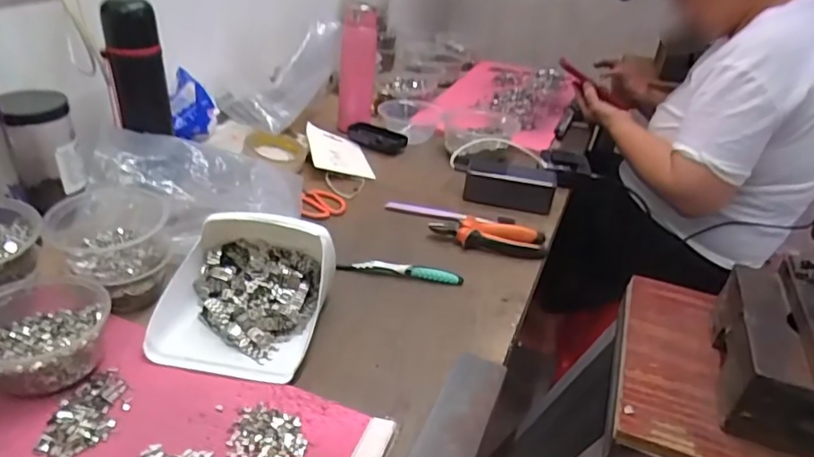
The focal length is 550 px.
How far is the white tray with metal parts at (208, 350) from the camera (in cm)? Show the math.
Edge pixels: (269, 214), (216, 375)
True span across the line of sight ≈ 16.8 cm
Span in the image = sqrt((269 - 216)^2 + (375 - 214)^2) = 169 px
Depth = focal length * true span / span in the image = 550 * 16.8 / 169 = 54.7 cm
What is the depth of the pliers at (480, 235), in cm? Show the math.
Edge pixels: (428, 226), (546, 246)
True span across the line of sight ≈ 15.9 cm
Span in the image = sqrt((546 - 428)^2 + (246 - 226)^2) = 120 px
Depth = focal length * true span / span in the image = 550 * 15.9 / 120 = 72.9 cm
